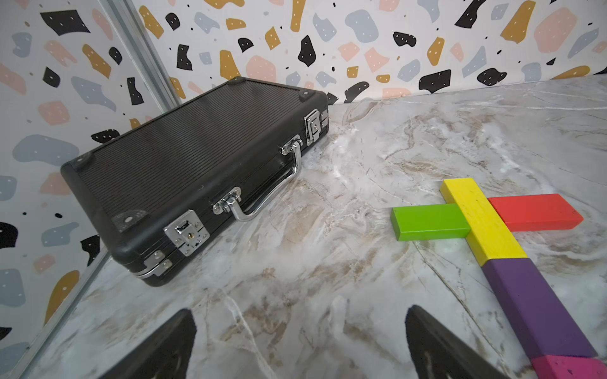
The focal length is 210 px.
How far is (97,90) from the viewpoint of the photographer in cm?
32.7

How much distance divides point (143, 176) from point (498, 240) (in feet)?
1.094

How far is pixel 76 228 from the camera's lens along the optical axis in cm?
28.4

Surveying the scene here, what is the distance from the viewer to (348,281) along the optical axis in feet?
0.604

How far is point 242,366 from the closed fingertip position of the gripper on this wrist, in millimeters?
97

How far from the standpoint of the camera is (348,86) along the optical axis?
1.396ft

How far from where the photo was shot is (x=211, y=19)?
365mm

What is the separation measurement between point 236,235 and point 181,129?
0.529ft

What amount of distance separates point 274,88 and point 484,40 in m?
0.374

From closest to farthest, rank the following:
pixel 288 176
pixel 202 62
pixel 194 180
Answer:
pixel 194 180, pixel 288 176, pixel 202 62

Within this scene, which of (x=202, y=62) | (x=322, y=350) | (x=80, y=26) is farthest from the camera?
(x=202, y=62)

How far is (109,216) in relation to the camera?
0.611ft

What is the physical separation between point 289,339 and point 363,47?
0.433 meters

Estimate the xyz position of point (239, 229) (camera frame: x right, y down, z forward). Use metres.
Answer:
(-0.067, 0.034, 0.237)

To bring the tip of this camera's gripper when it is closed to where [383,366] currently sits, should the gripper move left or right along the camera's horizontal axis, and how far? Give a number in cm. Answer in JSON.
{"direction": "right", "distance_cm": 5.6}

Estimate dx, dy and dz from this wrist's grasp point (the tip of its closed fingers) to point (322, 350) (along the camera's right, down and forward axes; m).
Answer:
(0.017, 0.054, 0.059)

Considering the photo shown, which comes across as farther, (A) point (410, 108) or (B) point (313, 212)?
(A) point (410, 108)

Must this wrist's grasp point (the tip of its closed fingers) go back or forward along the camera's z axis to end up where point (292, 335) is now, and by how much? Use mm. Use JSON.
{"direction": "forward", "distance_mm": 68}

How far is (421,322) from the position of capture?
0.080 meters

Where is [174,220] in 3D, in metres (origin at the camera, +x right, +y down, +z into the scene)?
(-0.107, 0.019, 0.183)

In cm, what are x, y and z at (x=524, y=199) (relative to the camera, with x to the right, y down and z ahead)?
(21.1, 0.2, 19.9)

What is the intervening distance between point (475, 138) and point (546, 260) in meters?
0.171

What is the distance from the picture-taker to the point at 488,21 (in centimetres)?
35.3

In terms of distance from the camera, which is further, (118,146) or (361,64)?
(361,64)

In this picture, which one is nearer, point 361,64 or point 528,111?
point 528,111

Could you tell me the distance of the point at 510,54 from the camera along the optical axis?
38.0 centimetres

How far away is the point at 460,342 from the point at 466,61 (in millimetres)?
494
